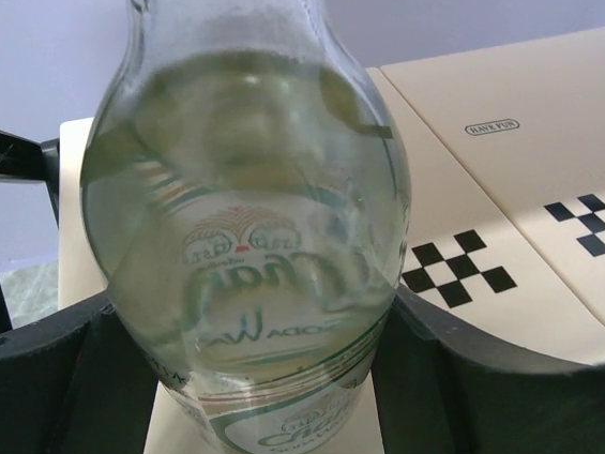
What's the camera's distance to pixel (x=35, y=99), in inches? roughly 14.1 inches
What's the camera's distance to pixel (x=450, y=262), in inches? roughly 8.2 inches
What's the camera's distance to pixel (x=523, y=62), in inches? roughly 13.2 inches
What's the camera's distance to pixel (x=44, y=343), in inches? roughly 2.9 inches
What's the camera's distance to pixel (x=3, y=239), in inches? roughly 17.1 inches
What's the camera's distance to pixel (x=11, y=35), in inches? roughly 12.6 inches
